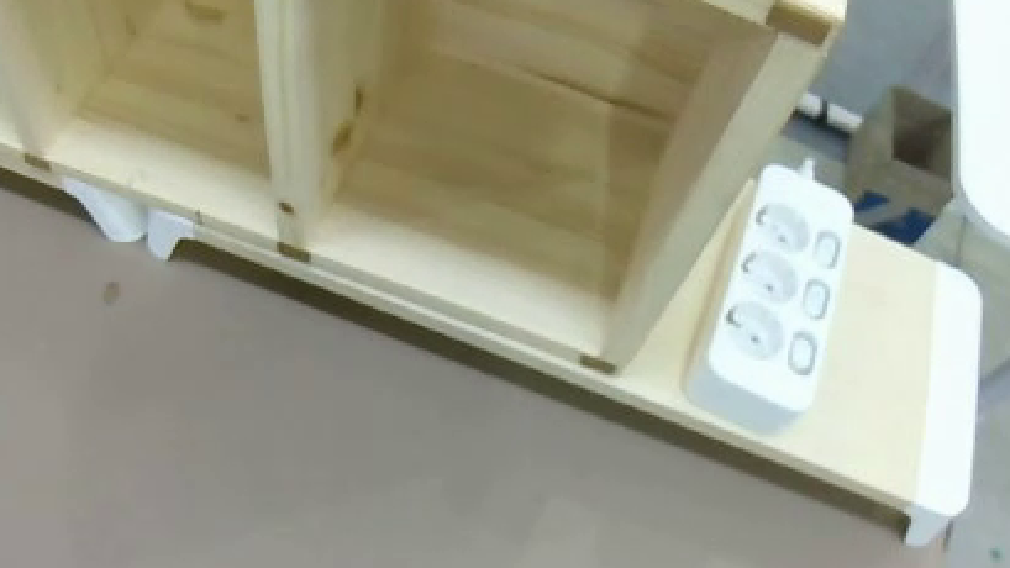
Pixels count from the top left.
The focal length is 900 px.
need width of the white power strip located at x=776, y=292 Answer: around 7.1 cm
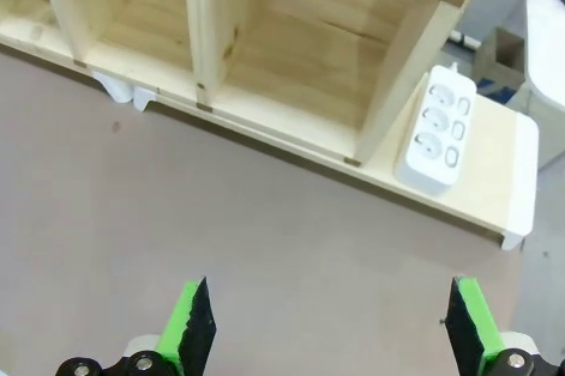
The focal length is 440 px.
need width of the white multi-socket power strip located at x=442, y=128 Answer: around 7.4 cm
